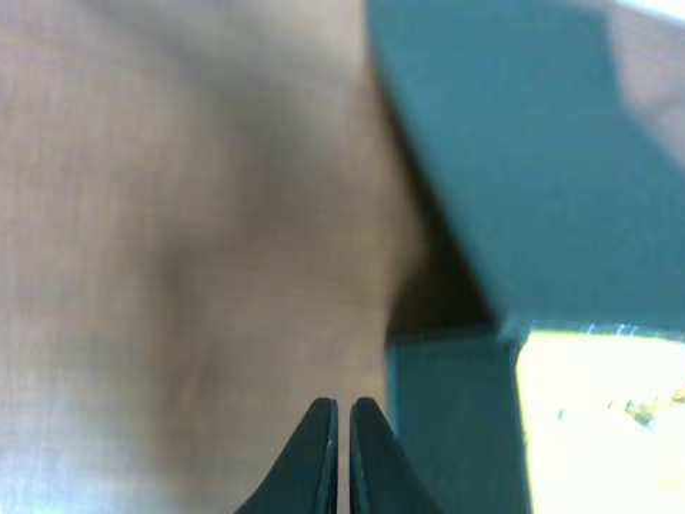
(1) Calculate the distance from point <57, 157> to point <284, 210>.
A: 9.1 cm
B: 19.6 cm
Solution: A
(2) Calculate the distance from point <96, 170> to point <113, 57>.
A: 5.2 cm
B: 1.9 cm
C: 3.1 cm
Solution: A
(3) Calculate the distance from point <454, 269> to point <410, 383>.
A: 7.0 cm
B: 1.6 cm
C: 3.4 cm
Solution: A
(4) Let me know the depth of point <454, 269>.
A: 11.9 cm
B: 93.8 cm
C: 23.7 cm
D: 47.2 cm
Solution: C
